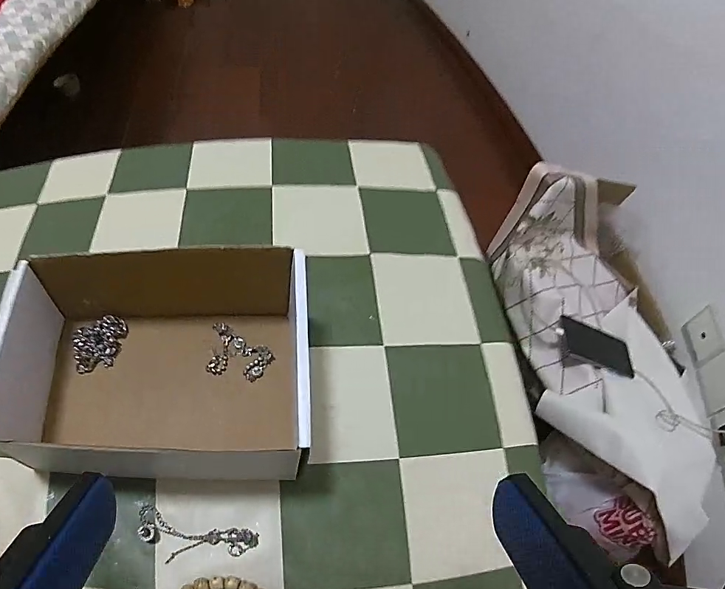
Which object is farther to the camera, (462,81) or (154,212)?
(462,81)

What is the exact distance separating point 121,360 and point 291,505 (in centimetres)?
14.7

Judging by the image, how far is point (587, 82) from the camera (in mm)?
896

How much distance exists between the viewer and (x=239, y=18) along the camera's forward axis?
5.147ft

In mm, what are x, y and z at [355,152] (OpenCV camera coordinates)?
(-4, -138, 426)

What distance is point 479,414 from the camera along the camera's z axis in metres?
0.294

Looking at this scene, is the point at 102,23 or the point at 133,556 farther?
the point at 102,23

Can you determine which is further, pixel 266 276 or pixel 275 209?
pixel 275 209

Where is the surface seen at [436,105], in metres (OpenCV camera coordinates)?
(0.244, -0.597, 1.339)

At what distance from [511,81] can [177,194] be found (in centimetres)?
121.0

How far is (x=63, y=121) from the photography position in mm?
1069

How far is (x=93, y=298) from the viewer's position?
265 millimetres

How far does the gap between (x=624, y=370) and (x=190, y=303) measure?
0.646 m

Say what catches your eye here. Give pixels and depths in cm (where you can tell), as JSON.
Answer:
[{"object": "open cardboard box", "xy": [11, 362], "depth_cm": 20.2}, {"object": "thin silver chain", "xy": [196, 535]}, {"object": "phone", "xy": [594, 347], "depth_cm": 64.1}, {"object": "green-and-cream checked table", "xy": [380, 302], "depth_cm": 33.0}]

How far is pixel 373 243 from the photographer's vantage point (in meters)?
0.362

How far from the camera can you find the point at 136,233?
0.332 meters

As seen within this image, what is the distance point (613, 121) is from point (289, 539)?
0.999 metres

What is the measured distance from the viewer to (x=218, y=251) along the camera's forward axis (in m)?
0.250
